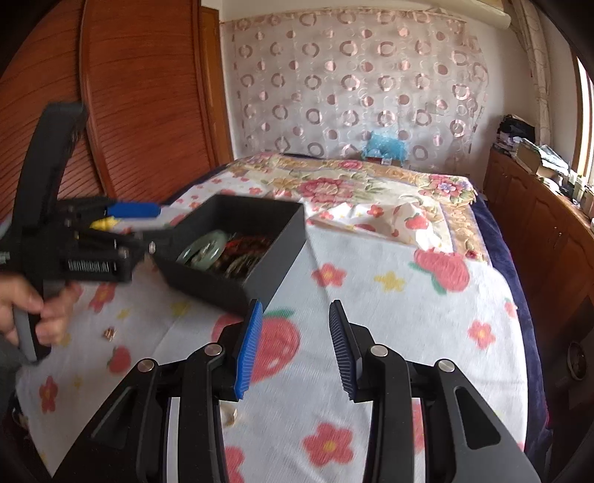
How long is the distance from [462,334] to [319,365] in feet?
0.452

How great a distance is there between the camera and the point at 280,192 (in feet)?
3.124

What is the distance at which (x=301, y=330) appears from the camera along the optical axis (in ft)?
0.623

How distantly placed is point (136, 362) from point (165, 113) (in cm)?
114.1

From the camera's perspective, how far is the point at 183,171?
3.539ft

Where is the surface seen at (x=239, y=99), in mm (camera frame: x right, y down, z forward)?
(-550, -1473, 1834)

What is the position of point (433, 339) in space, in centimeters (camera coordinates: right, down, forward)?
(12.2, 7.8, 16.6)

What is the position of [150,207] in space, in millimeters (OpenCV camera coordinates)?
(-152, -45, 202)

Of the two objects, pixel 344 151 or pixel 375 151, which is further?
pixel 344 151

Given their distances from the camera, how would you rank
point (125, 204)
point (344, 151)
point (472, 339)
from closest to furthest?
point (472, 339), point (125, 204), point (344, 151)

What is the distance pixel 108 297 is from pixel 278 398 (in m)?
0.253

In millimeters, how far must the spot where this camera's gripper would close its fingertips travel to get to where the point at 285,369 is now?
66

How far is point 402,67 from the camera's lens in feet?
4.013

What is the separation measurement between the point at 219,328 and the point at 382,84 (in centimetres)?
200.5

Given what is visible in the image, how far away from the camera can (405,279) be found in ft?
0.734

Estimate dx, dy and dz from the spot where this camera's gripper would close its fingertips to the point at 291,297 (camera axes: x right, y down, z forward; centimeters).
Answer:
(-0.5, 0.9, 9.0)

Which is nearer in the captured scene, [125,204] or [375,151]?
[125,204]

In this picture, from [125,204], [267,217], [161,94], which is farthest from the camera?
[161,94]

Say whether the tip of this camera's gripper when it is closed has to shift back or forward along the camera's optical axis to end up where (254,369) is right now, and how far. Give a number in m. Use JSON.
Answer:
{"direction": "forward", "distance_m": 0.033}

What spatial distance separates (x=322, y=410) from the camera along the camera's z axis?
0.439ft

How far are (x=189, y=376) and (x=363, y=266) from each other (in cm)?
21.4

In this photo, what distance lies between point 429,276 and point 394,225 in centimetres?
53.3

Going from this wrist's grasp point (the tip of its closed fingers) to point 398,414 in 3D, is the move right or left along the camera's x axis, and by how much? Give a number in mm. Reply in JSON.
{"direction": "right", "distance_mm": 27}

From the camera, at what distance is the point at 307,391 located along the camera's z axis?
147 mm

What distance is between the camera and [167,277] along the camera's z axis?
0.219 m

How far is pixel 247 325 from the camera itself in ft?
0.312
